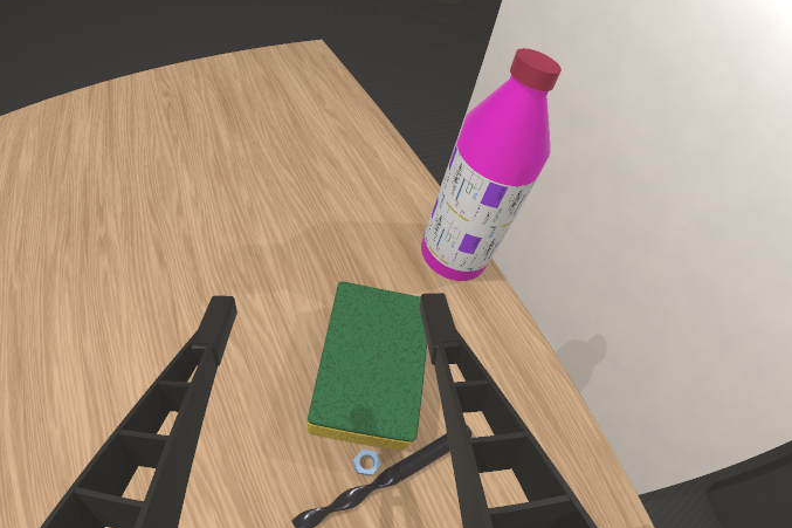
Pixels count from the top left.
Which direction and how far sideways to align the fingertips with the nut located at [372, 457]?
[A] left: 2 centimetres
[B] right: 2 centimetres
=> [B] right: 2 centimetres
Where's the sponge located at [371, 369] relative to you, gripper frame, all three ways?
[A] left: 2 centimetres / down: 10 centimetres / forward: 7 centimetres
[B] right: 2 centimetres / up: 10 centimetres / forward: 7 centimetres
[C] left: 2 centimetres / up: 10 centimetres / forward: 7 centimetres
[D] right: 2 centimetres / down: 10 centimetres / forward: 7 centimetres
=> [D] right: 2 centimetres / down: 10 centimetres / forward: 7 centimetres
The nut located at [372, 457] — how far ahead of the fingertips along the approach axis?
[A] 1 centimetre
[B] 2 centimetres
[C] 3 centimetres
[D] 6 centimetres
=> [C] 3 centimetres
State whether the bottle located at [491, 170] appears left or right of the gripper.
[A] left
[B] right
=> [B] right
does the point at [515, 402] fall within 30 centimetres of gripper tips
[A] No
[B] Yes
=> [B] Yes
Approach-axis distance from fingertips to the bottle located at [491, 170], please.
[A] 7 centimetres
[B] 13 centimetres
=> [B] 13 centimetres
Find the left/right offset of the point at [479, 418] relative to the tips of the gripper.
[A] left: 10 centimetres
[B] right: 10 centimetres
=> [B] right: 10 centimetres
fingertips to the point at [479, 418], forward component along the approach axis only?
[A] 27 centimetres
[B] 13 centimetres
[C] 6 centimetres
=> [C] 6 centimetres
